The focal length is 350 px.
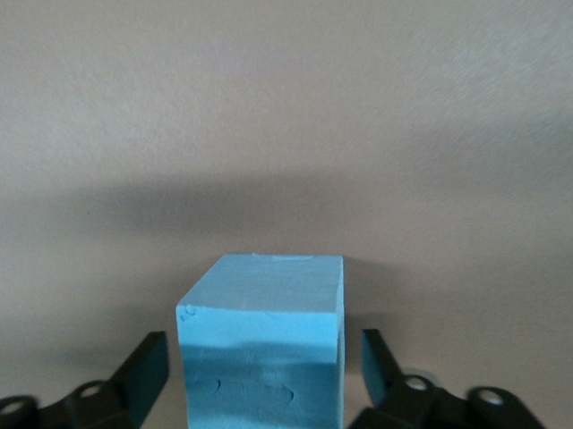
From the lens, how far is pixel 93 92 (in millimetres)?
169

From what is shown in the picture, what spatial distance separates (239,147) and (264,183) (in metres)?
0.021

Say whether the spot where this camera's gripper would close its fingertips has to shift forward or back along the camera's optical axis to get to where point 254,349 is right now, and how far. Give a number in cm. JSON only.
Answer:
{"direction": "back", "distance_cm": 3.9}

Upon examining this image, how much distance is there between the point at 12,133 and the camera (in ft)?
0.591

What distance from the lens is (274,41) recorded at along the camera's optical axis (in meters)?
0.155

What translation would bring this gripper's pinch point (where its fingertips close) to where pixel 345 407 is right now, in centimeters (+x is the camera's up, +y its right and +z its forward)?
(-4.1, 4.0, 1.6)

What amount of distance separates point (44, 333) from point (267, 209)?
0.515 ft

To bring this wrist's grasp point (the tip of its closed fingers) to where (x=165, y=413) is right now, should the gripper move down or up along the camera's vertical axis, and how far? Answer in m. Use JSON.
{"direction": "down", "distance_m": 0.054}

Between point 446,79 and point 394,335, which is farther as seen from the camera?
point 394,335

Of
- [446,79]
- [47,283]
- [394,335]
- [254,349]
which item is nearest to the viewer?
[254,349]

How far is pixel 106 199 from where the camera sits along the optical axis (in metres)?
0.181

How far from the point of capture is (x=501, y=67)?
139 mm

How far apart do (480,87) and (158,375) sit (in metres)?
0.179

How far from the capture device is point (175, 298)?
18.6cm

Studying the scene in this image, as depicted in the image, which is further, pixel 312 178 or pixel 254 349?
pixel 312 178

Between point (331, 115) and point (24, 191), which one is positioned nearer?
point (331, 115)

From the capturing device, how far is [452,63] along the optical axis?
0.144 meters

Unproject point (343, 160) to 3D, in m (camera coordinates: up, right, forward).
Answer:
(0.026, 0.025, 0.160)

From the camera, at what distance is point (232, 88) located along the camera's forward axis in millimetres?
161

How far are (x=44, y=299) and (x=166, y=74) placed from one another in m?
0.148

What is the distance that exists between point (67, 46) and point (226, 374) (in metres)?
0.169

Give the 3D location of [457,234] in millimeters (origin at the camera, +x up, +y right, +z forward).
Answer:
(-9, 77, 158)

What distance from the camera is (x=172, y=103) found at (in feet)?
0.543

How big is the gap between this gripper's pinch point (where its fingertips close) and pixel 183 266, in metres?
0.059

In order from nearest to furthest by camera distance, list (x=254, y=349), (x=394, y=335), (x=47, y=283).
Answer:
(x=254, y=349), (x=394, y=335), (x=47, y=283)

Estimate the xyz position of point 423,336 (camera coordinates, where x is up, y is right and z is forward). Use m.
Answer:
(-0.060, 0.067, 0.170)

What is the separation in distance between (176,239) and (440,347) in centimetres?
14.4
